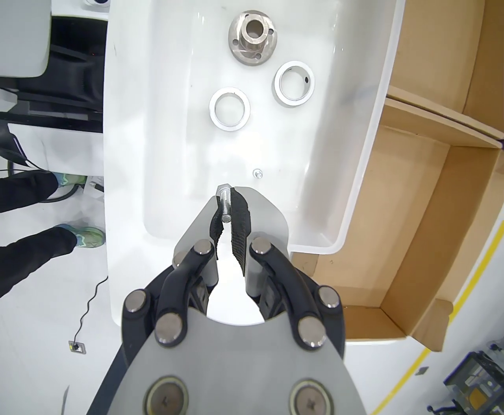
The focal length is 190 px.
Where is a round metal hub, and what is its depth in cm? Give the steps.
Location: (252, 33)
Opposite edges: (228, 37), (277, 37)
Apparent size = 277 - 228 = 49 px
Actual size: about 5.5 cm
Distance from the camera = focal length * actual size / apparent size = 190 * 5.5 / 49 = 21.3 cm
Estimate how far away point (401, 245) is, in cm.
31.0
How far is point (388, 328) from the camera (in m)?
0.304
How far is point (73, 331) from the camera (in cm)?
121.9
